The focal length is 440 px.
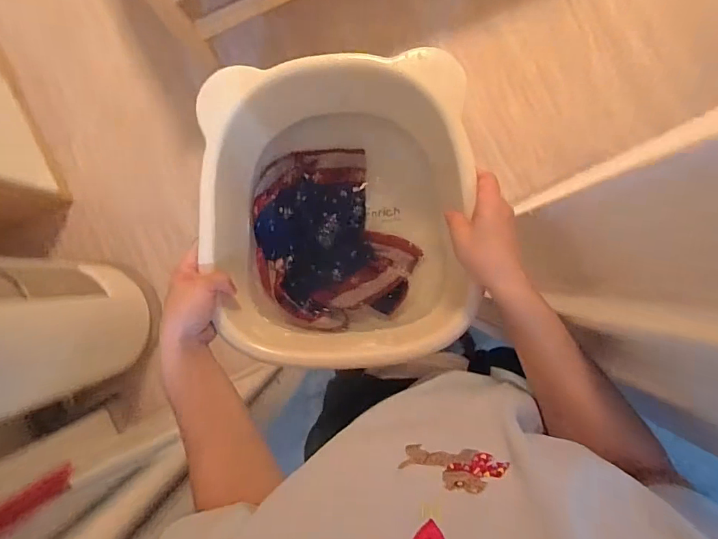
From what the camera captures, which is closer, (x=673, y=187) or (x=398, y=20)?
(x=673, y=187)

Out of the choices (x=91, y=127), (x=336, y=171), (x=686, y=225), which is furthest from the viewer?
(x=91, y=127)

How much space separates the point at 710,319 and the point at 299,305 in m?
0.414

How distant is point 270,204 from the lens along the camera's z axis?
573 millimetres

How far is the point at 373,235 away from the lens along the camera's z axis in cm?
57.5

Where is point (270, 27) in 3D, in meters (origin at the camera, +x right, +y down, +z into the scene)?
(-0.265, -0.725, 1.305)

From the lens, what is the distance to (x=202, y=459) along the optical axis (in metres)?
0.438

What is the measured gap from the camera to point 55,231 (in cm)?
145.5

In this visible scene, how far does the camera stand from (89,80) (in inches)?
56.73

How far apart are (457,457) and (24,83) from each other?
1.837 m

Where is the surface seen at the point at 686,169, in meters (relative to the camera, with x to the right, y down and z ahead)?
(0.249, -0.076, 0.332)

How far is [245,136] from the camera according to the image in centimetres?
52.5

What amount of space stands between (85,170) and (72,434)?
838 mm

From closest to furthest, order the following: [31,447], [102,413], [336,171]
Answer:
[336,171], [31,447], [102,413]

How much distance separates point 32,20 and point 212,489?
169.6cm

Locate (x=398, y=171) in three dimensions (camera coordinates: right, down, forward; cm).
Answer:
(5.2, -13.0, 58.0)

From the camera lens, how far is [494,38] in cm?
131.8

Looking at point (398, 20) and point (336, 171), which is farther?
point (398, 20)

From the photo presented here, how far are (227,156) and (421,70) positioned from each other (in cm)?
24.1

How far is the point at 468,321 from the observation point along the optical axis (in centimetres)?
48.1

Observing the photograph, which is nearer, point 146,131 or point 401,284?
point 401,284

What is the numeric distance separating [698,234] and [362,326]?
36.5cm

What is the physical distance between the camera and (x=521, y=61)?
137.7 cm
